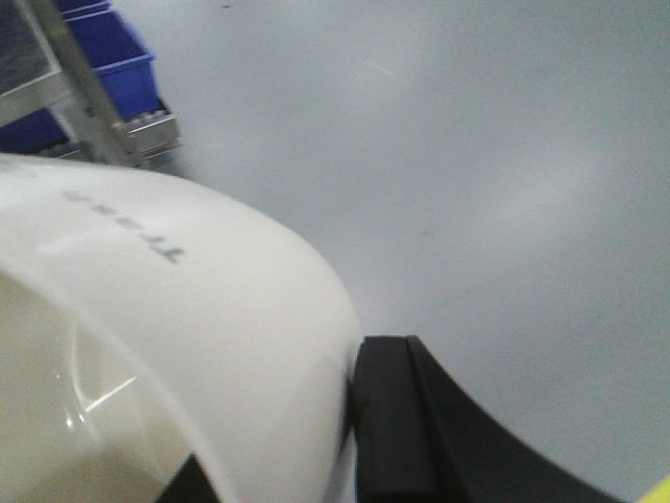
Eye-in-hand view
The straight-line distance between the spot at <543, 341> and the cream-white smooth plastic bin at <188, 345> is 51 inches.
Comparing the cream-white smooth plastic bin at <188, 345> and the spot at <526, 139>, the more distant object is the spot at <526, 139>.
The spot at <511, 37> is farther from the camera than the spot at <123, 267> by 70 inches.
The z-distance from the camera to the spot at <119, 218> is 4 inches.
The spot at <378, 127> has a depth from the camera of 66 inches.
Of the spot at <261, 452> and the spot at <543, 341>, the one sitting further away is the spot at <543, 341>.
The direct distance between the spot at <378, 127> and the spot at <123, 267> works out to 64 inches.
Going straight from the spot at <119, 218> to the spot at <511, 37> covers 80 inches.
